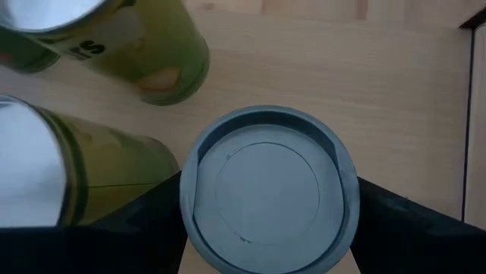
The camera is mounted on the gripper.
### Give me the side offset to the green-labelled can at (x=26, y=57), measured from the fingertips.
175 millimeters to the left

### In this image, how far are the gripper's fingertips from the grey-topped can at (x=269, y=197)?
27 millimeters

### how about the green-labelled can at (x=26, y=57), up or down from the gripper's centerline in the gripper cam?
Up

